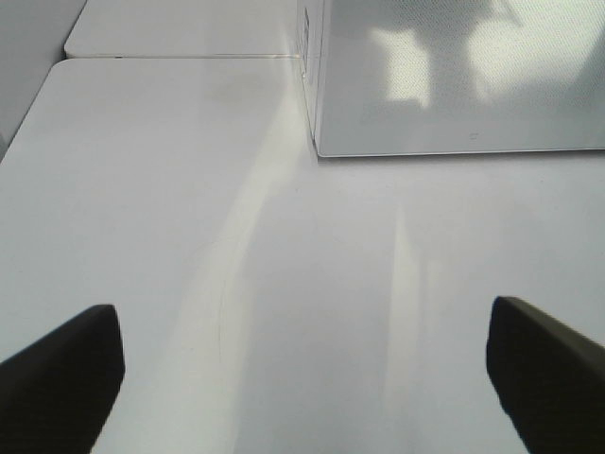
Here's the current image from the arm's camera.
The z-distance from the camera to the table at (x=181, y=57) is 0.684 metres.
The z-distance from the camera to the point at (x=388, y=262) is 0.448 metres.
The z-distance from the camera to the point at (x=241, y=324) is 0.398 metres.
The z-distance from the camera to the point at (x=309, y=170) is 0.532 metres.
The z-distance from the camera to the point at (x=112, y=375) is 0.114 metres.
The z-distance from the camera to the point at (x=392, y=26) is 0.414 metres.
